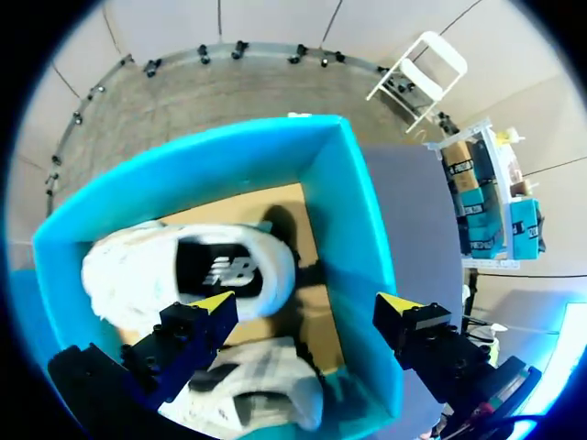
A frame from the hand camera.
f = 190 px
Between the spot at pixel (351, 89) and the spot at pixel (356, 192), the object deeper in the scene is the spot at pixel (351, 89).
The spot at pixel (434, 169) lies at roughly 325mm from the camera.
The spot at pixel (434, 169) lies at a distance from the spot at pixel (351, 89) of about 1343mm.
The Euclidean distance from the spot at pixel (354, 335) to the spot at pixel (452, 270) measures 287mm.
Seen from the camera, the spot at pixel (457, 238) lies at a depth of 327mm.
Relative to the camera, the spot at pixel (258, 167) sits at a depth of 160mm.
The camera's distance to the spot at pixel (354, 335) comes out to 186mm.
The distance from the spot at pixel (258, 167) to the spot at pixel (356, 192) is 89mm.
